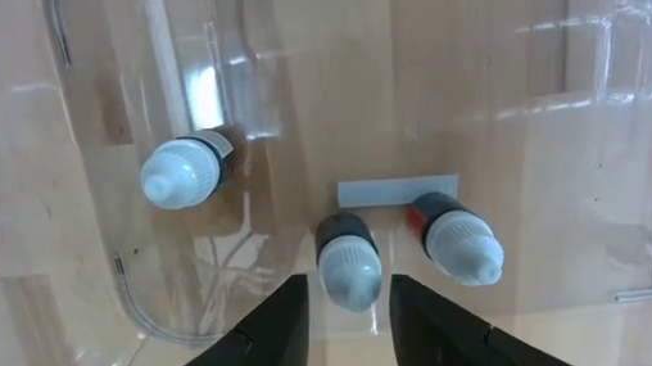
Question: If I'm looking into the lens and want the small bottle seen at 186,168 moved next to the white cap seen at 466,253, do I move it to my right or left?
Answer: left

Question: Which way do you tap the small bottle seen at 186,168, right or left in this view, to close the gap between it and the white cap seen at 466,253?
Answer: right

